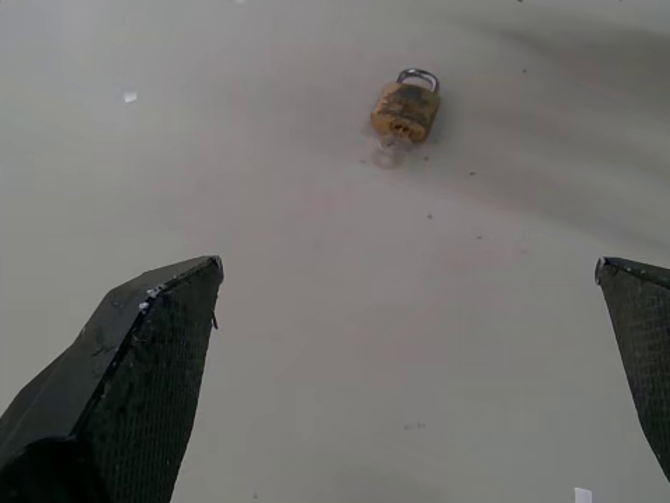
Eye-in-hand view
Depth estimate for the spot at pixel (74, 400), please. around 6.2cm
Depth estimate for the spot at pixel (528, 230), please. around 17.9cm
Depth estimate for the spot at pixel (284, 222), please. around 17.7cm
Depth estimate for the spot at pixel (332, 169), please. around 19.5cm
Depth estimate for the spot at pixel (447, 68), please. around 23.8cm
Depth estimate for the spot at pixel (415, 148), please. around 20.3cm
